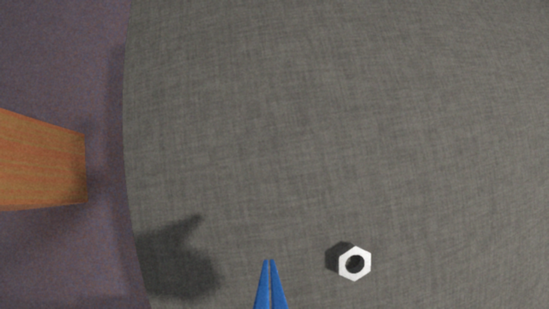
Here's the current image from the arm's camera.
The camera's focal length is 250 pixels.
- Give me the depth of the spot at pixel (451, 150).
- 19.8 centimetres, roughly.
- What's the depth to the nut at (355, 270)?
- Looks like 18.3 centimetres.
- Depth estimate for the spot at pixel (501, 256), please.
- Approximately 18.0 centimetres.
- Which is the more faraway one, the spot at pixel (50, 100) or the spot at pixel (350, 242)?
- The spot at pixel (50, 100), I'd say.
- Find the distance between the spot at pixel (292, 264) and the camera.
- It's 19.3 centimetres away.
- Give an estimate of the distance between the spot at pixel (292, 264) and the nut at (355, 270).
- Just about 5.2 centimetres.
- What's the depth of the spot at pixel (168, 75) in this frame?
- About 21.9 centimetres from the camera.
